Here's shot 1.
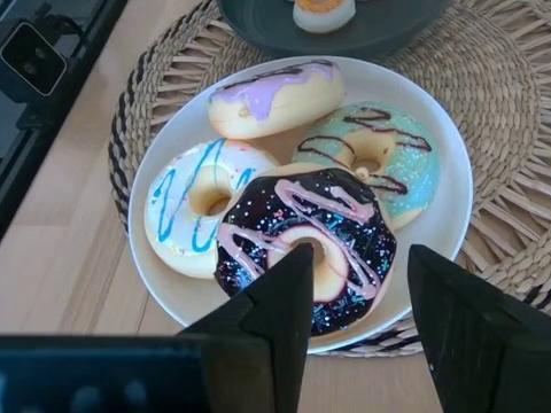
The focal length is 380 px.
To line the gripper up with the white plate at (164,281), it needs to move 9 cm to the left.
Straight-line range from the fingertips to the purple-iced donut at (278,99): 12 cm.
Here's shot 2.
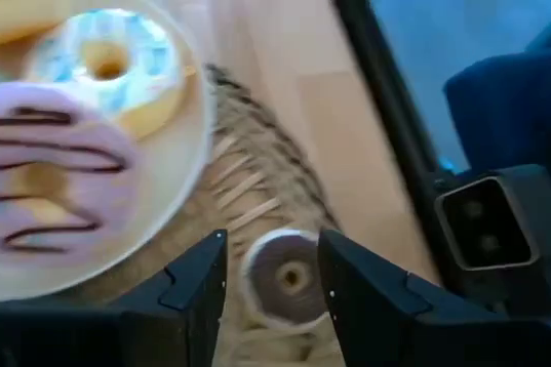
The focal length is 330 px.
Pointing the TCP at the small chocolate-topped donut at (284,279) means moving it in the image down.
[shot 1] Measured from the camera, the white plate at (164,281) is 19 cm away.
